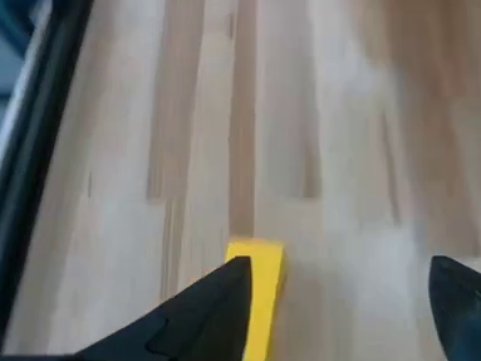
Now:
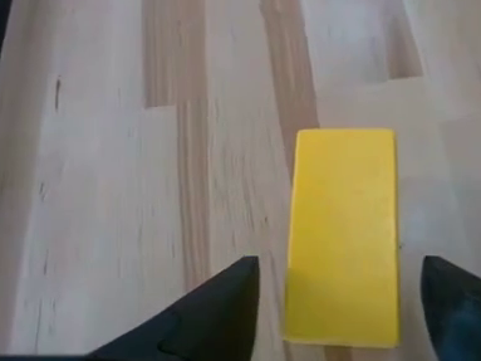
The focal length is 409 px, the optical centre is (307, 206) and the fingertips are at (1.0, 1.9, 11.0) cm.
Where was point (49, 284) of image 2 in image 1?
[75, 324]
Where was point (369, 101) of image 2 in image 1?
[287, 213]
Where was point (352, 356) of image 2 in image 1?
out of view
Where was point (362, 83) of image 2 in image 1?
[285, 198]
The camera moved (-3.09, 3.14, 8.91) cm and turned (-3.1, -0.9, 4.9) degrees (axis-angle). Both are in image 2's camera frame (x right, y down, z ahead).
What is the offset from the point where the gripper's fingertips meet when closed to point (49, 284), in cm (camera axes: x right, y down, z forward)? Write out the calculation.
Same point in image 1: (75, 324)
Lens distortion: small
With the camera's turn undone = (75, 324) rotated by (3.1, 0.9, -4.9) degrees = (97, 318)
Parallax in x = 97 - 49 = 48 px
Pixels from centre = 97 - 307 = -210 px
Depth = (focal length × move right - pixels from centre × move ahead) / parallax = (409 × (-3.09) - (-210) × 8.91) / 48 = (-1263.81 - (-1871.1)) / 48 = 607.29 / 48 = 12.7 cm
Right of the camera = (x - centre x) × depth / focal length = (49 - 307) × 12.7 / 409 = -8.0 cm
Down from the camera = (y - centre y) × depth / focal length = (284 - 206) × 12.7 / 409 = 2.4 cm
From the fingertips = (right, down, depth) - fingertips = (-8.0, 2.4, 12.7) - (1.0, 1.9, 11.0) = (-9.0, 0.5, 1.7) cm
Between the fingers? no
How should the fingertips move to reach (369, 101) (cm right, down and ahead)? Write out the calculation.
Same point in image 1: (287, 213)
Lens distortion: small
With the camera's turn undone = (287, 213) rotated by (3.1, 0.9, -4.9) degrees = (293, 192)
Parallax in y = 192 - 101 = 91 px
Pixels from centre = 192 - 206 = -14 px
Depth = (focal length × move down - pixels from centre × move ahead) / parallax = (409 × 3.14 - (-14) × 8.91) / 91 = (1284.26 - (-124.74)) / 91 = 1409 / 91 = 15.5 cm
Right of the camera = (x - centre x) × depth / focal length = (369 - 307) × 15.5 / 409 = 2.3 cm
Down from the camera = (y - centre y) × depth / focal length = (101 - 206) × 15.5 / 409 = -4.0 cm
From the fingertips = (right, down, depth) - fingertips = (2.3, -4.0, 15.5) - (1.0, 1.9, 11.0) = (1.3, -5.9, 4.5) cm
Between the fingers? no
